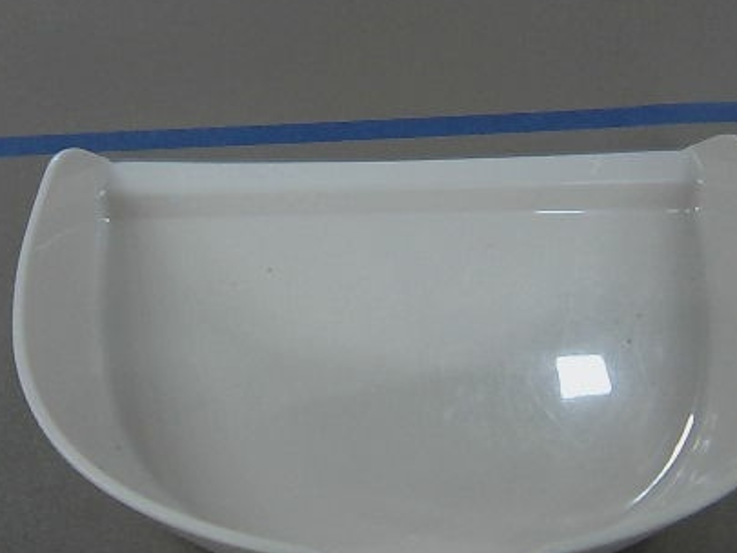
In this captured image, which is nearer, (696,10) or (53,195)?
(53,195)

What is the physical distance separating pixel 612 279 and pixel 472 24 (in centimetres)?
13.6

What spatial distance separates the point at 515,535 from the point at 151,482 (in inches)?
4.06

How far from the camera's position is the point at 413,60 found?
34.3 cm

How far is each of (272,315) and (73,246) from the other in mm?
67

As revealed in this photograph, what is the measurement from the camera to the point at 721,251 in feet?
0.898

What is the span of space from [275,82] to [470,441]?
0.168m

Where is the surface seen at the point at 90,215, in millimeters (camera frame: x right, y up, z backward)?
(-92, 20, -280)

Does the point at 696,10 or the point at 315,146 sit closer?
the point at 315,146

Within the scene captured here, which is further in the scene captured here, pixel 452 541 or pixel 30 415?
pixel 30 415

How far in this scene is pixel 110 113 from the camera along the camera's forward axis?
33.0 cm

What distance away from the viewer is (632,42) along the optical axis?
0.346 metres

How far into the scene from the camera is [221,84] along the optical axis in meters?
0.338

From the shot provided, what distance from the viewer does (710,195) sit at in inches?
11.25

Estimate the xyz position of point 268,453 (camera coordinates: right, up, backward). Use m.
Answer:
(-0.030, -0.052, -0.249)

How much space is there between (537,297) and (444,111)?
9.2 cm

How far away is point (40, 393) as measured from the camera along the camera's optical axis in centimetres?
21.9

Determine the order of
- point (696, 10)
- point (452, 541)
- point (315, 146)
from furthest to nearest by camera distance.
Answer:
1. point (696, 10)
2. point (315, 146)
3. point (452, 541)

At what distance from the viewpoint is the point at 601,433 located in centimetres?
25.0

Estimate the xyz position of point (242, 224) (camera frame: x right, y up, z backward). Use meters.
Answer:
(-0.042, 0.018, -0.286)

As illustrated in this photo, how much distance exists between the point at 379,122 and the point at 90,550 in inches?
7.15

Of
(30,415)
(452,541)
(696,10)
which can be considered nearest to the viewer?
(452,541)

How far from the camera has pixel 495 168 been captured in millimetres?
293
